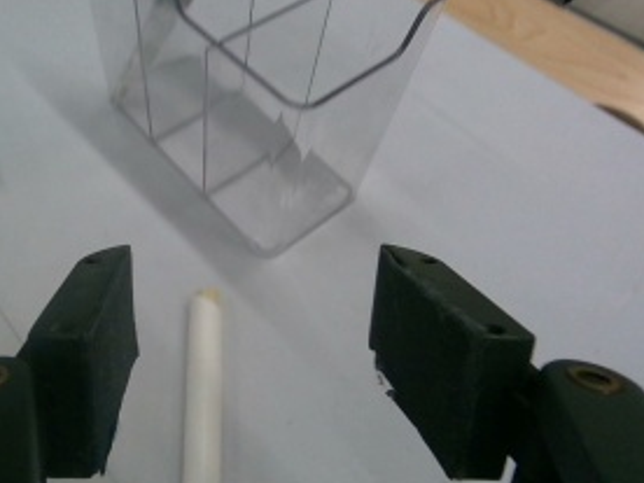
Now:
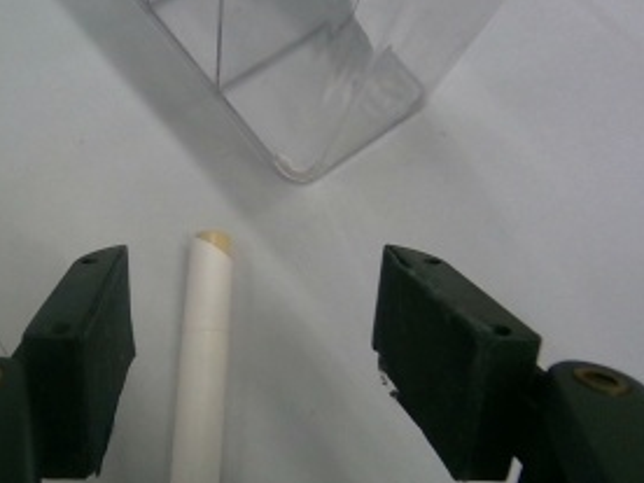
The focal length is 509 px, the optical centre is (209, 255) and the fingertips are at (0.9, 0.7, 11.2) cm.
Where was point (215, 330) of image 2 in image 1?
[212, 360]
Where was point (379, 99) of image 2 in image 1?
[318, 194]
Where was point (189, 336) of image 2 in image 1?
[193, 366]
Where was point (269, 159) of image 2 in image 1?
[245, 241]
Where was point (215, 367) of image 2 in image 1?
[213, 389]
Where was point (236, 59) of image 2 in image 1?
[217, 173]
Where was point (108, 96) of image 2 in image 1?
[125, 203]
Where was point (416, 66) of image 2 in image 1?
[342, 171]
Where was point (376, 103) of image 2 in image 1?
[317, 197]
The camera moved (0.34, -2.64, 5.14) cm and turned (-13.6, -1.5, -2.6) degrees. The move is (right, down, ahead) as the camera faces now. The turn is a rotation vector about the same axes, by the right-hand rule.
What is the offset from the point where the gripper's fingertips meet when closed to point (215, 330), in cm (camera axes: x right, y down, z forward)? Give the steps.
Match in image 1: (212, 360)
Lens distortion: small
Corrected for the turn = (212, 360) rotated by (13.6, 1.5, 2.6) degrees = (223, 238)
Parallax in y = 238 - 330 = -92 px
Pixels from centre = 238 - 255 = -17 px
Depth = (focal length * move down - pixels from centre * move ahead) / parallax = (509 * (-2.64) - (-17) * 5.14) / (-92) = (-1343.76 - (-87.38)) / (-92) = -1256.38 / (-92) = 13.7 cm
Right of the camera = (x - centre x) * depth / focal length = (215 - 209) * 13.7 / 509 = 0.2 cm
Down from the camera = (y - centre y) * depth / focal length = (330 - 255) * 13.7 / 509 = 2.0 cm
Offset = (right, down, depth) - fingertips = (0.2, 2.0, 13.7) - (0.9, 0.7, 11.2) = (-0.7, 1.3, 2.5) cm
Is that point where the fingertips would close? no
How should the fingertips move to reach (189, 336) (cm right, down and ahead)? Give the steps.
Match in image 1: (193, 366)
Lens distortion: small
Corrected for the turn = (193, 366) rotated by (13.6, 1.5, 2.6) degrees = (204, 243)
Parallax in y = 243 - 336 = -93 px
Pixels from centre = 243 - 255 = -12 px
Depth = (focal length * move down - pixels from centre * move ahead) / parallax = (509 * (-2.64) - (-12) * 5.14) / (-93) = (-1343.76 - (-61.68)) / (-93) = -1282.08 / (-93) = 13.8 cm
Right of the camera = (x - centre x) * depth / focal length = (189 - 209) * 13.8 / 509 = -0.5 cm
Down from the camera = (y - centre y) * depth / focal length = (336 - 255) * 13.8 / 509 = 2.2 cm
Offset = (right, down, depth) - fingertips = (-0.5, 2.2, 13.8) - (0.9, 0.7, 11.2) = (-1.4, 1.5, 2.6) cm
Is that point where the fingertips would close? no
